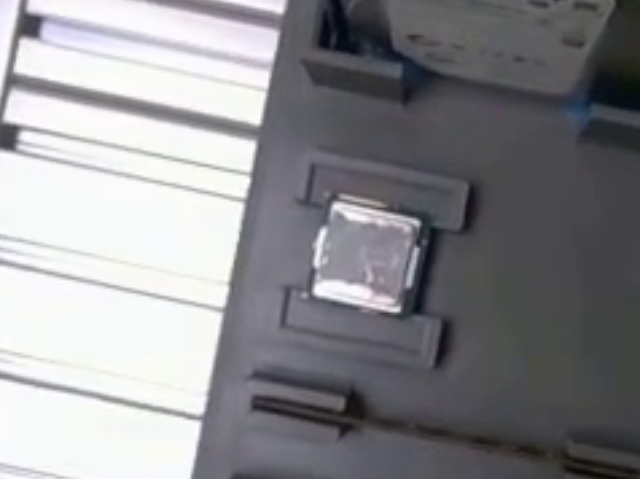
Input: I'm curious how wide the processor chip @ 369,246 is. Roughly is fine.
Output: 0.03 m, roughly.
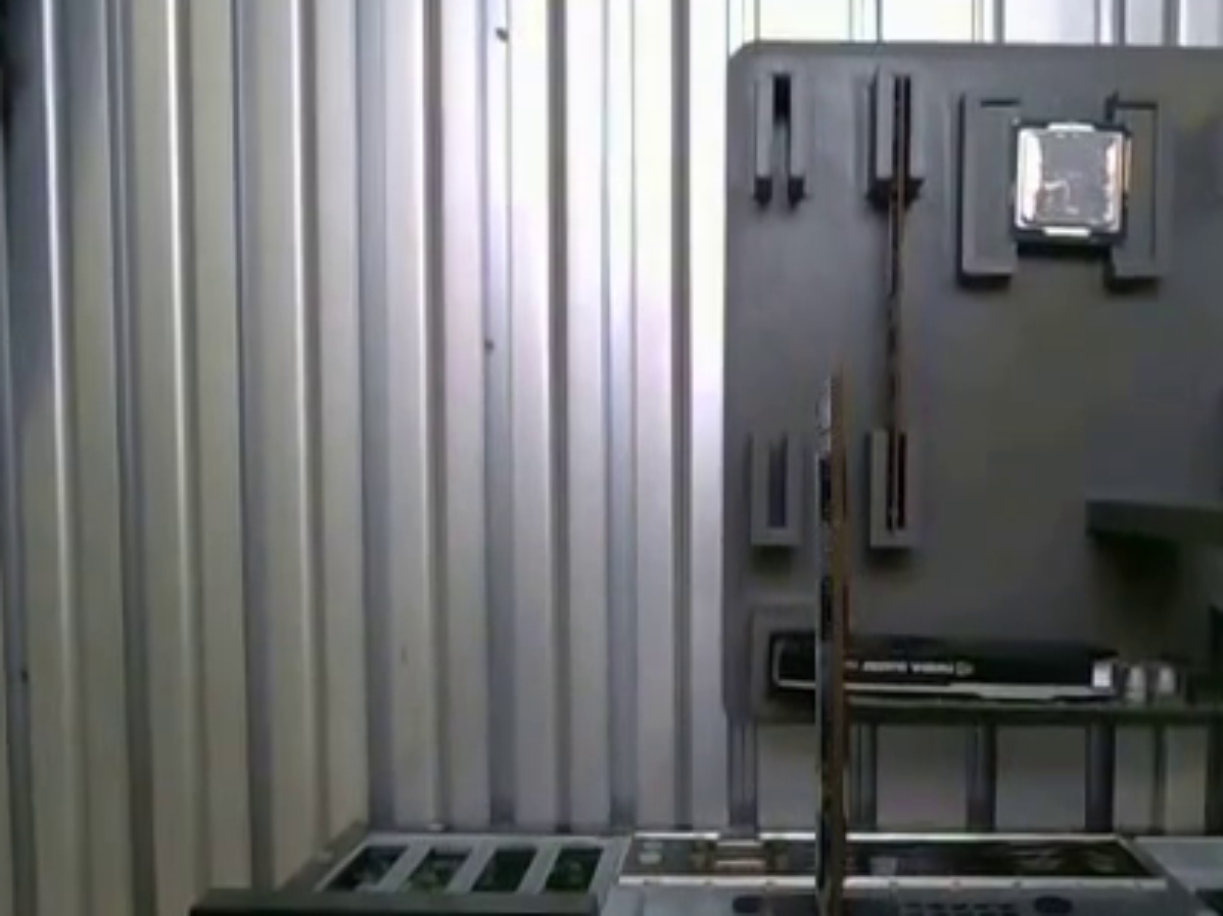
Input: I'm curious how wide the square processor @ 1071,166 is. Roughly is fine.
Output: 0.03 m, roughly.
